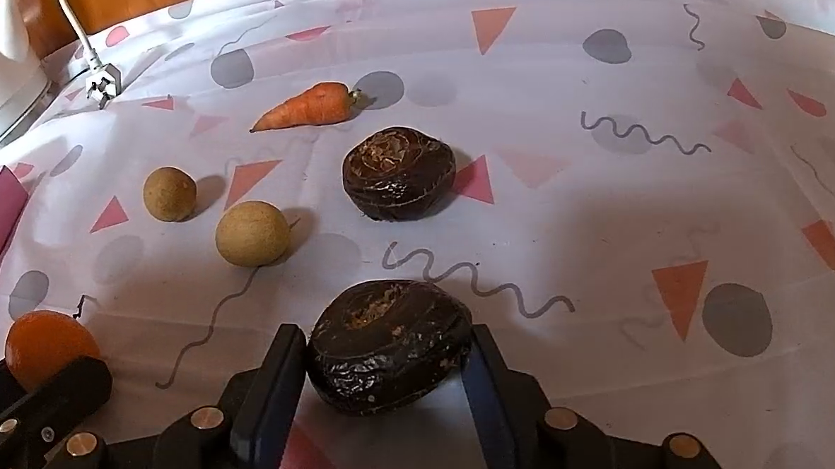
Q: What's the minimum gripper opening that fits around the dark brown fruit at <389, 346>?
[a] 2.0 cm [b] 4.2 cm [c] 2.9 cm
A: [b]
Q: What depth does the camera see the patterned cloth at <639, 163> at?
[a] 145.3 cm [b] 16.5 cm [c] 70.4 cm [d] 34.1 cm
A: [b]
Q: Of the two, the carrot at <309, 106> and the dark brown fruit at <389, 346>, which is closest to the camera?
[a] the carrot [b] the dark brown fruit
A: [b]
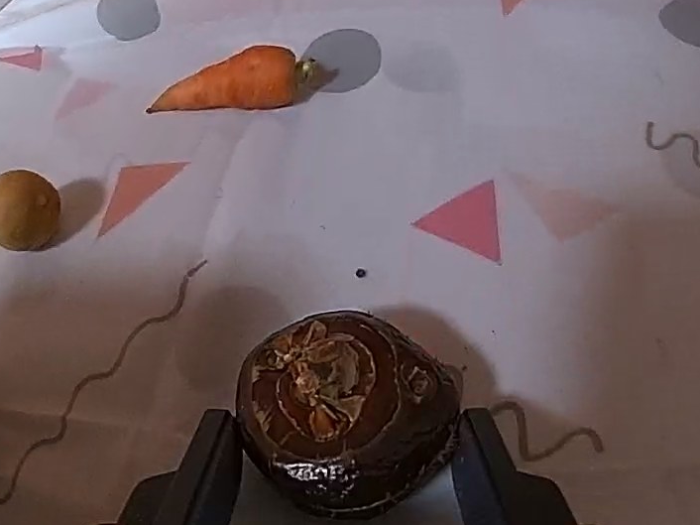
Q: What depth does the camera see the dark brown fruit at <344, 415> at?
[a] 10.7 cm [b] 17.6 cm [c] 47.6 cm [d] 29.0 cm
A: [a]
